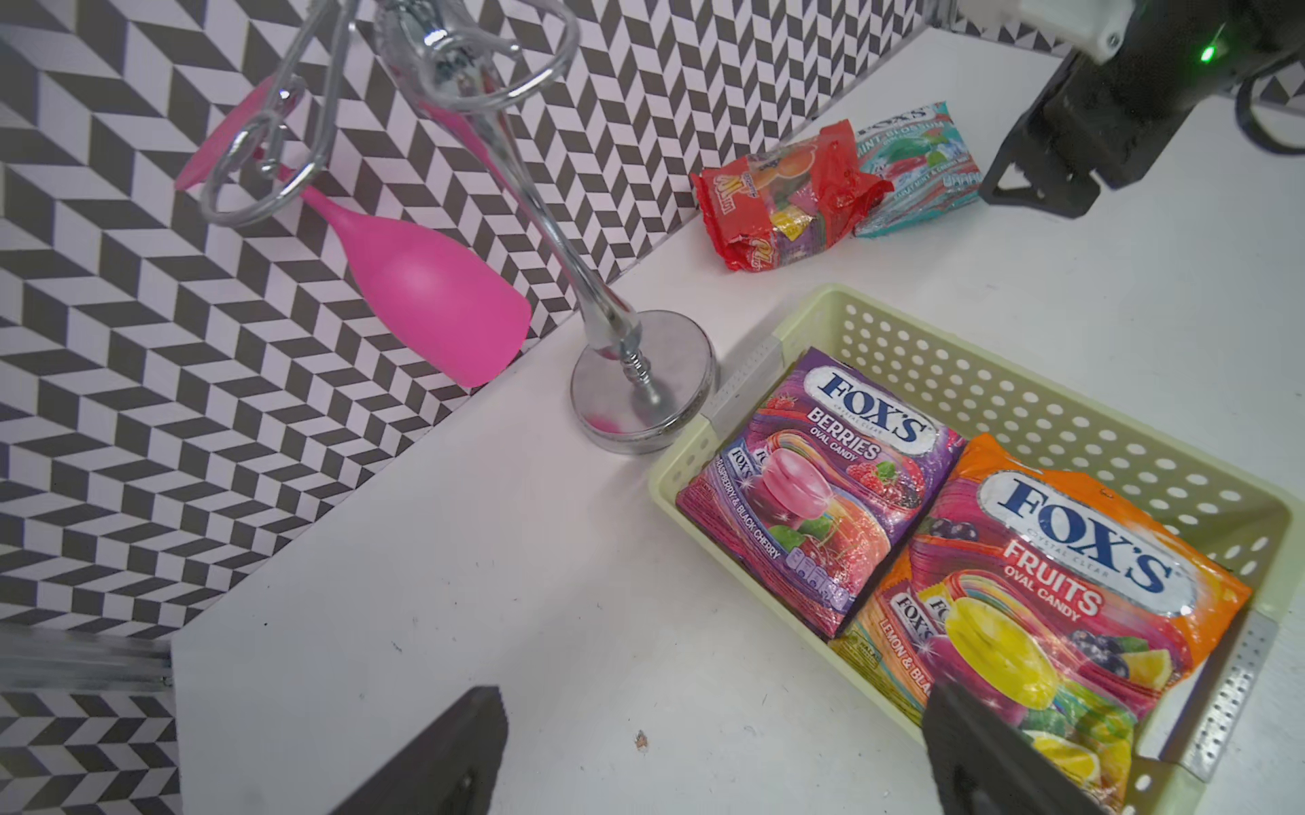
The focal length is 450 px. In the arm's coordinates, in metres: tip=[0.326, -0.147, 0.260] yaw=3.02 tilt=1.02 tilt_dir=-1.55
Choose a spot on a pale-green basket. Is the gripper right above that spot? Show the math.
Pale-green basket: at (827, 303)
Going straight down, the gripper lands at: (780, 719)
Gap right in the picture: about 0.070 m
Gap up in the picture: about 0.259 m
Picture right, in the arm's axes = (cos(yaw), sin(yaw)) = (cos(3.02), sin(3.02)) = (-0.993, 0.121)
Picture up, in the arm's axes = (-sin(yaw), cos(yaw)) = (-0.121, -0.993)
Move = gap right * picture right + gap up * picture up = 0.070 * (-0.993, 0.121) + 0.259 * (-0.121, -0.993) = (-0.101, -0.249) m
New position = tip + move = (0.326, -0.147) + (-0.101, -0.249) = (0.225, -0.396) m
Length of the move = sqrt((-0.101)^2 + (-0.249)^2) = 0.269 m
Lined up (within 0.02 m)? 0.269 >= 0.02, so no
